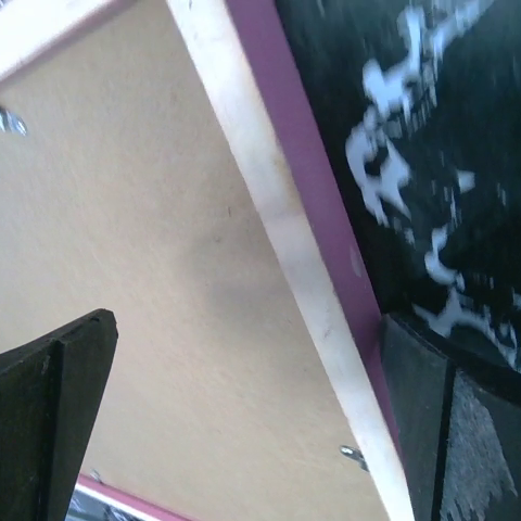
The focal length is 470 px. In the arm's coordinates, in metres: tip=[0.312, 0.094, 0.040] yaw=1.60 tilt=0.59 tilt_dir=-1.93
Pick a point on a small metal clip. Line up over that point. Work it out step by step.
Small metal clip: pixel (10, 124)
Spot straight below the gripper: (280, 281)
Error right in the image ≈ -0.130 m
Error up in the image ≈ 0.032 m
Image right, in the arm's axes = (cos(yaw), sin(yaw)) = (cos(1.60), sin(1.60)) = (-0.029, 1.000)
Image up, in the arm's axes = (-sin(yaw), cos(yaw)) = (-1.000, -0.029)
Move = error right × image right + error up × image up = -0.130 × (-0.029, 1.000) + 0.032 × (-1.000, -0.029) = (-0.028, -0.131) m
Target = tip + move = (0.312, 0.094) + (-0.028, -0.131) = (0.284, -0.037) m
Length of the move = √((-0.028)² + (-0.131)²) = 0.134 m
Lined up before the move (within 0.02 m)? 0.134 ≥ 0.02, so no
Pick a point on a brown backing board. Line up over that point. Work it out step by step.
Brown backing board: pixel (16, 217)
Spot straight below the gripper: (280, 281)
Error right in the image ≈ -0.154 m
Error up in the image ≈ -0.023 m, ignoring height (the point only appears above the landing spot because of the viewpoint)
Image right, in the arm's axes = (cos(yaw), sin(yaw)) = (cos(1.60), sin(1.60)) = (-0.029, 1.000)
Image up, in the arm's axes = (-sin(yaw), cos(yaw)) = (-1.000, -0.029)
Move = error right × image right + error up × image up = -0.154 × (-0.029, 1.000) + (-0.023) × (-1.000, -0.029) = (0.027, -0.153) m
Target = tip + move = (0.312, 0.094) + (0.027, -0.153) = (0.339, -0.059) m
Length of the move = √(0.027² + (-0.153)²) = 0.155 m
Lined up before the move (within 0.02 m)? 0.155 ≥ 0.02, so no
